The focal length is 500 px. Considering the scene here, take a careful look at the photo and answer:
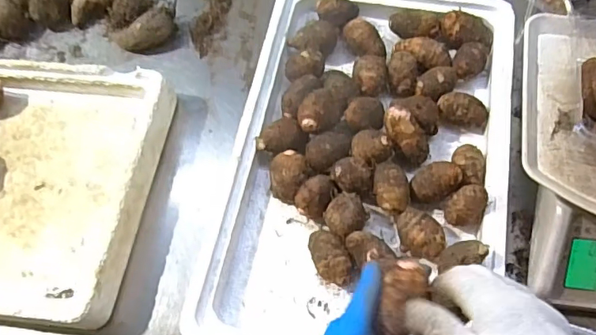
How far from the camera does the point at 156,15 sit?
0.697 m

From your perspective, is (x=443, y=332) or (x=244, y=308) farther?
(x=244, y=308)

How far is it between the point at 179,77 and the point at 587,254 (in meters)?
0.532

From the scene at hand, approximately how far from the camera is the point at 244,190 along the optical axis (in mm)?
562

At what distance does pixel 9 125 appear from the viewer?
2.195ft

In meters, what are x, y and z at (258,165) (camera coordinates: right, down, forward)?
(-0.041, -0.001, 0.589)

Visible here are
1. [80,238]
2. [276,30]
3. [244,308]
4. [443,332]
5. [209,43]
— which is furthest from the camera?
[209,43]

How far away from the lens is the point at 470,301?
325 millimetres

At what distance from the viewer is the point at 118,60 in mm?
720

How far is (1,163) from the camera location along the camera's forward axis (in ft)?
2.128

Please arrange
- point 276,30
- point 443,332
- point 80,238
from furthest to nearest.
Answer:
point 276,30, point 80,238, point 443,332

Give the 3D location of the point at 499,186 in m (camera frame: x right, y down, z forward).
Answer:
(0.220, 0.020, 0.515)

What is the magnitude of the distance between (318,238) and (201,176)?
181mm

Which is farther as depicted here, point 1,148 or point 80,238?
point 1,148

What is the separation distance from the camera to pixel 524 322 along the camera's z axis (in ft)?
0.980

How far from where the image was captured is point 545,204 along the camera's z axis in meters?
0.474

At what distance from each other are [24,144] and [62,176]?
0.074 metres

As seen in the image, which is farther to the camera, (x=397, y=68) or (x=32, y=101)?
(x=32, y=101)

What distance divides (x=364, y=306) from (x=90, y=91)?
1.529ft

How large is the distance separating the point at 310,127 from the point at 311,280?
0.545ft

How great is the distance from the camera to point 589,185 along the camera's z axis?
427 mm

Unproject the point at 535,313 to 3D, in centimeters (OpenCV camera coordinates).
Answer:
(15.8, 9.7, 30.8)

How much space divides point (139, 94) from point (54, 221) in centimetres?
17.4
